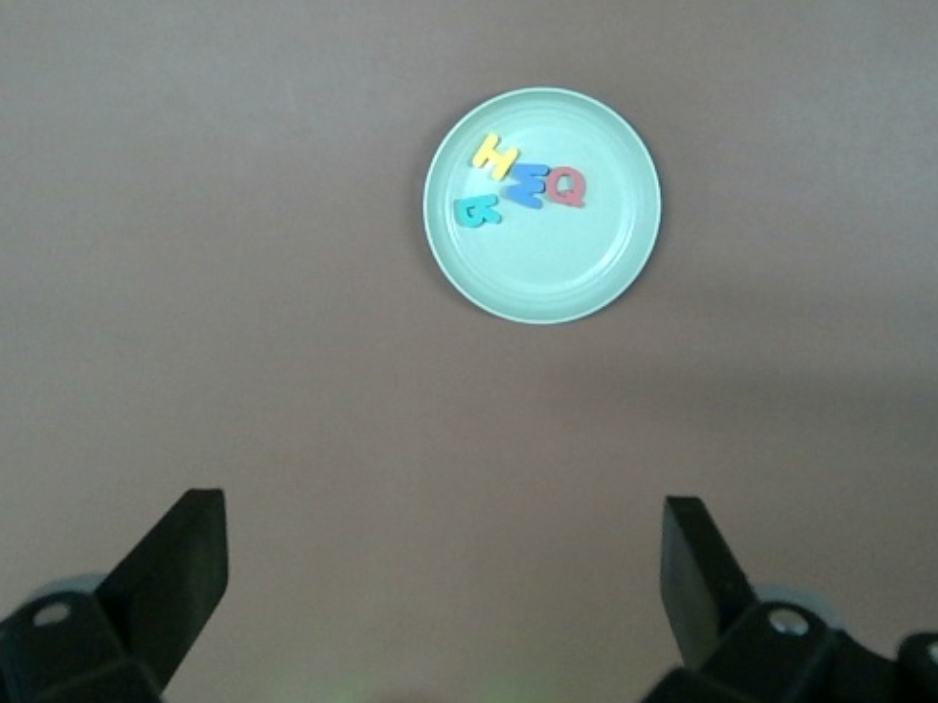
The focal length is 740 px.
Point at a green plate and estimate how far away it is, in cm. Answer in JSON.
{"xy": [592, 265], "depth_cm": 64.9}
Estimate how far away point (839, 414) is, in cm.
66.8
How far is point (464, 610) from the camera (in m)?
0.699
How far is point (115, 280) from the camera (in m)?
0.672
